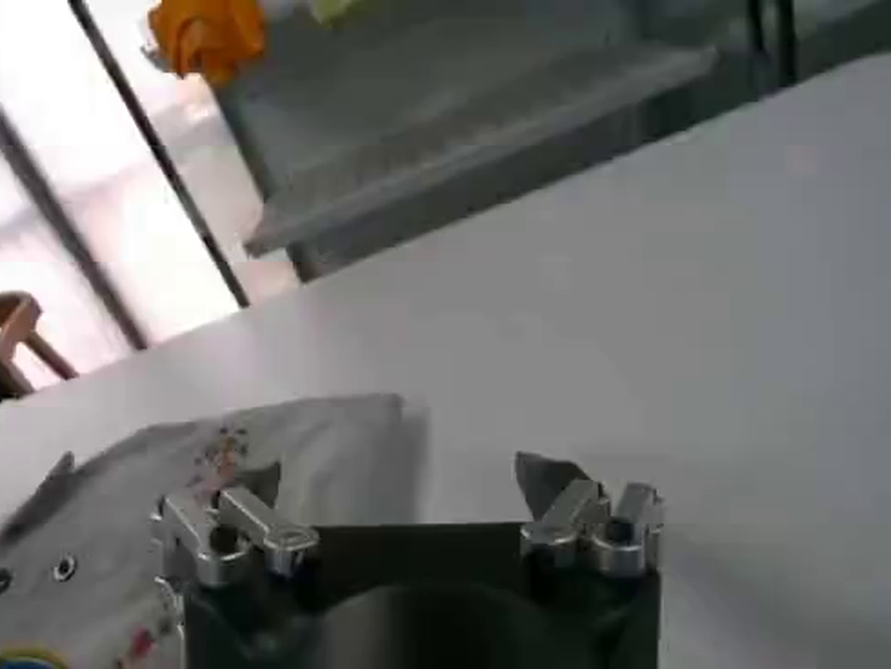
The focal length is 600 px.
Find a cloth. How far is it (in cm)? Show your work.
Pixel: (208, 31)
Edges: (157, 43), (264, 43)
Size in the image = 264 - 157 = 107 px
Real size: about 18.7 cm
Distance = focal length * real size / size in the image = 600 * 18.7 / 107 = 104.9 cm
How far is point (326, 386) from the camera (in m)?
0.437
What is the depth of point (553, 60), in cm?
136.6
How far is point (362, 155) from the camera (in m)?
1.376
